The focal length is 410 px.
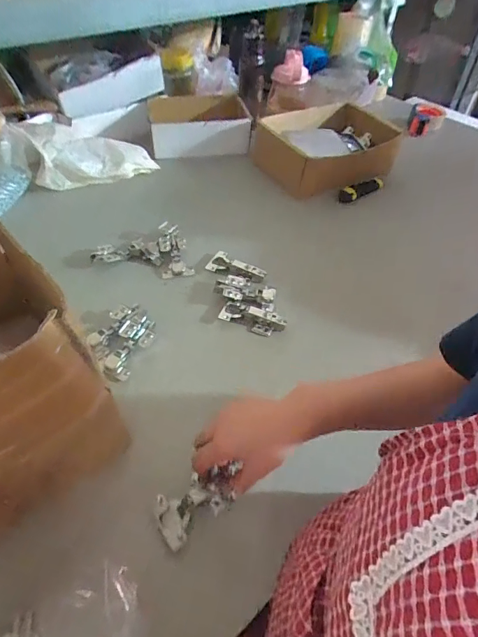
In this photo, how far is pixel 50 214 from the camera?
3.013 feet

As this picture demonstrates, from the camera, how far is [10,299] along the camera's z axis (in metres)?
0.612

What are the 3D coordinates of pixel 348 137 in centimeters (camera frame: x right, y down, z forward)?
(29.4, -48.6, 109.4)

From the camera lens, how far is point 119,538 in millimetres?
462

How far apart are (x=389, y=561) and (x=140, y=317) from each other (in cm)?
51.2

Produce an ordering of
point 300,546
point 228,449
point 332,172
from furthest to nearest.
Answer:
1. point 332,172
2. point 228,449
3. point 300,546

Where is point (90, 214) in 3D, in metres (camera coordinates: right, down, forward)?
(-0.340, -0.238, 0.932)

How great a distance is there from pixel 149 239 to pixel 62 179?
30.1cm

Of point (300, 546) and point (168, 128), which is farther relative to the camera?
point (168, 128)

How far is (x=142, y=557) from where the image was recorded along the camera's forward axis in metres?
0.454

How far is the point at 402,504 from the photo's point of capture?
22.3 cm

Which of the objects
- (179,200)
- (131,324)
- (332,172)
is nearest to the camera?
(131,324)

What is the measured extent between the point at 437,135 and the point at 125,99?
0.925 meters

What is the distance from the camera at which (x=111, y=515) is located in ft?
1.549

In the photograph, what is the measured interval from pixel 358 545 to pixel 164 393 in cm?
38.5

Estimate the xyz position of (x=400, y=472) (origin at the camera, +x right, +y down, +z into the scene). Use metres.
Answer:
(0.098, 0.093, 0.246)

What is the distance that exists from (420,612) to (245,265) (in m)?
0.615

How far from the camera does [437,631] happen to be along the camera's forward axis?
0.557 ft

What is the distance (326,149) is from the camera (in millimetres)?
1048

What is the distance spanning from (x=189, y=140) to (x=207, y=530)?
0.928 metres

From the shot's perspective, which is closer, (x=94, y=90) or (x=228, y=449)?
(x=228, y=449)

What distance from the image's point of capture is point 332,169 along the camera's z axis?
1.020 metres

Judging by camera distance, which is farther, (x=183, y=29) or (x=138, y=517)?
(x=183, y=29)
